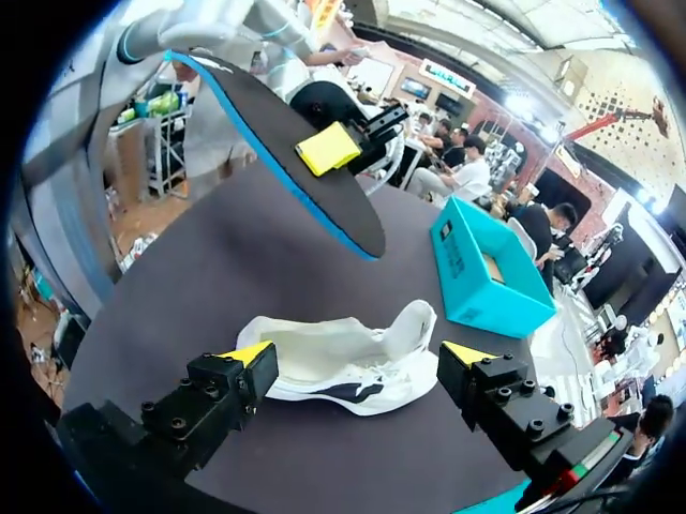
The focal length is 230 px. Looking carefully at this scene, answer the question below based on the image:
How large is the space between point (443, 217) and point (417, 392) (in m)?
0.512

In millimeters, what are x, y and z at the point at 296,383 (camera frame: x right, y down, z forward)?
(-63, 122, 199)

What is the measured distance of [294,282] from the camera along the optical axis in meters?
0.391

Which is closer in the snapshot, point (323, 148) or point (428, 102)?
point (323, 148)

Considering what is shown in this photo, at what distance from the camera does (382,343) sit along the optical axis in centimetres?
24.4

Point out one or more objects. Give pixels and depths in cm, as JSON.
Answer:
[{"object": "shoebox", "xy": [461, 258], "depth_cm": 47.9}, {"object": "shoe", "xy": [343, 369], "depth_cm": 20.2}]

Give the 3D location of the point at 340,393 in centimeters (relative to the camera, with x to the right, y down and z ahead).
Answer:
(-2.1, 14.8, 22.5)

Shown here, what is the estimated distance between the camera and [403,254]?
1.853 feet

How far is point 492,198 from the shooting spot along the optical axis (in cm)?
397.8

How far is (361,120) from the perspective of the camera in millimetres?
178

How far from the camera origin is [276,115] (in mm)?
104

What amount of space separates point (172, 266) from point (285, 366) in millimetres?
287

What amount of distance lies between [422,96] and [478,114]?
1693 mm

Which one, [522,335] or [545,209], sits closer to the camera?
[522,335]

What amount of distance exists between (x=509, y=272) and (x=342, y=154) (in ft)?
2.421

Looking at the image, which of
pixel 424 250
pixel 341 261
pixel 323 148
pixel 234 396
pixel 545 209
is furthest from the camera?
pixel 545 209

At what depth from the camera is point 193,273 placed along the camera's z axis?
31.7 centimetres

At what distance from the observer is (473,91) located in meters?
4.408
